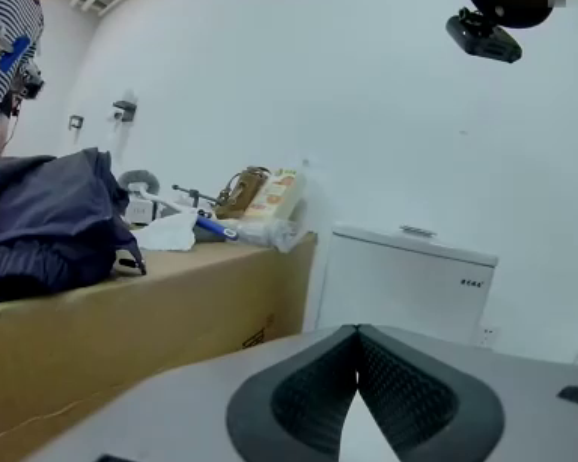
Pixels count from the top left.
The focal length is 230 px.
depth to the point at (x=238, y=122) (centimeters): 84.6
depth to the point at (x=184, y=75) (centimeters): 101.3
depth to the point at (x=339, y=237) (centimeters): 46.5
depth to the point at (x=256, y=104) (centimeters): 80.6
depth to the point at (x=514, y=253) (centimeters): 44.2
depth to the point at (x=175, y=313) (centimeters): 28.2
